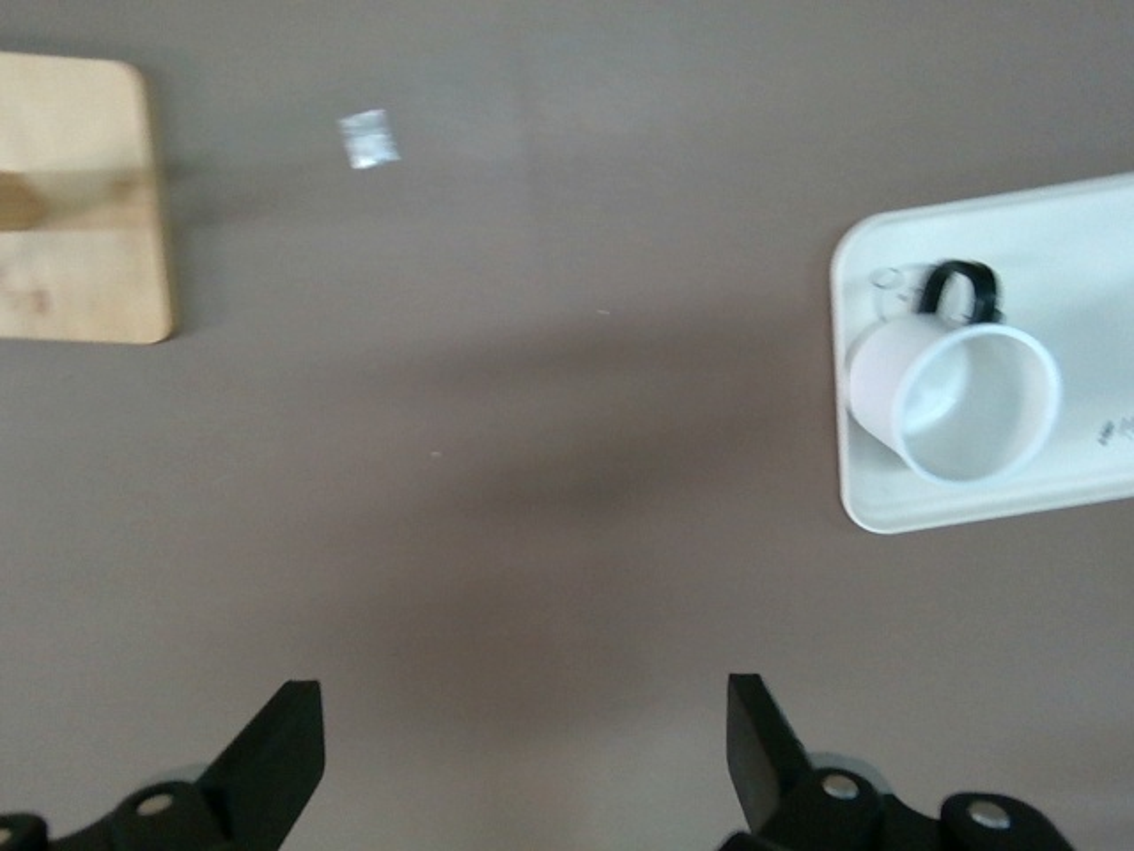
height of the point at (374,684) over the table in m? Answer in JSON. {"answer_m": 0.000}
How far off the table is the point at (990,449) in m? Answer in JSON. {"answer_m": 0.062}
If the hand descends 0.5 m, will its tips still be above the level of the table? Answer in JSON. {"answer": false}
